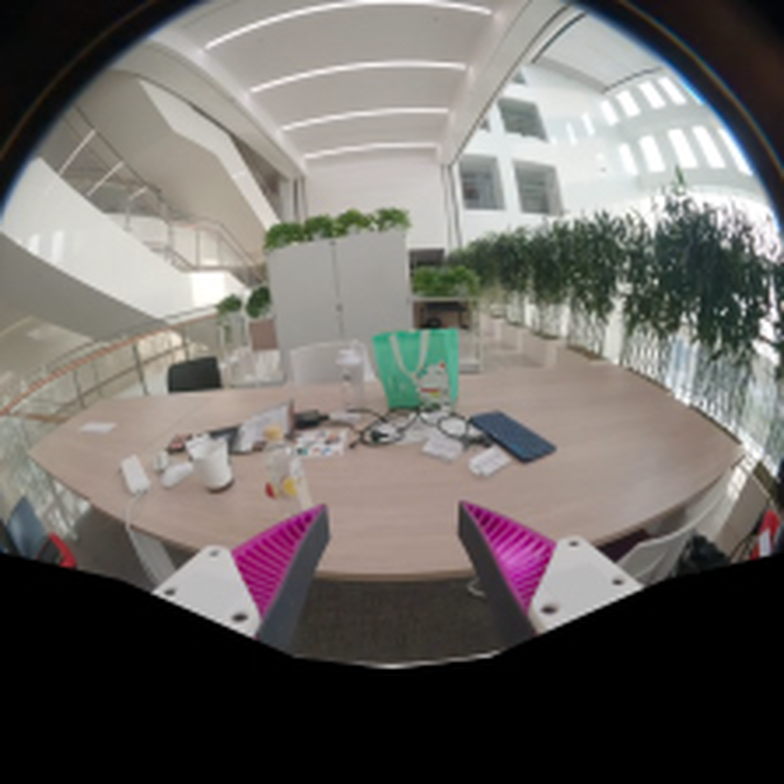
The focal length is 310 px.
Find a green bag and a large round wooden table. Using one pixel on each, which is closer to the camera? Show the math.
Green bag: pixel (421, 365), depth: about 97.6 cm
Large round wooden table: pixel (386, 491), depth: about 63.2 cm
Comparison: 63.2 < 97.6
Answer: large round wooden table
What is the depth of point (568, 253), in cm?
271.5
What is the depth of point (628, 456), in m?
0.595
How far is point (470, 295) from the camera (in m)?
3.302
